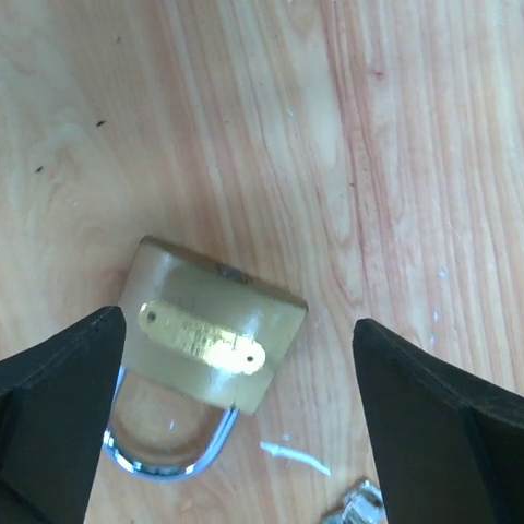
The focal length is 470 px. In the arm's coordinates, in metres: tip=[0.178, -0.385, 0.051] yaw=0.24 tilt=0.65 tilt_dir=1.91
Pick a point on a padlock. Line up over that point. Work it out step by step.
Padlock: at (213, 321)
Where the gripper would land: (244, 299)
Offset right in the image ≈ -0.011 m
Offset up in the image ≈ -0.009 m
Image right, in the arm's axes = (cos(yaw), sin(yaw)) = (cos(0.24), sin(0.24)) = (0.971, 0.238)
Image up, in the arm's axes = (-sin(yaw), cos(yaw)) = (-0.238, 0.971)
Move = offset right × image right + offset up × image up = -0.011 × (0.971, 0.238) + (-0.009) × (-0.238, 0.971) = (-0.009, -0.011) m
Goal = tip + move = (0.178, -0.385) + (-0.009, -0.011) = (0.169, -0.396) m
Distance to move = √((-0.009)² + (-0.011)²) = 0.014 m
Lined up already (within 0.02 m)? 0.014 < 0.02, so yes
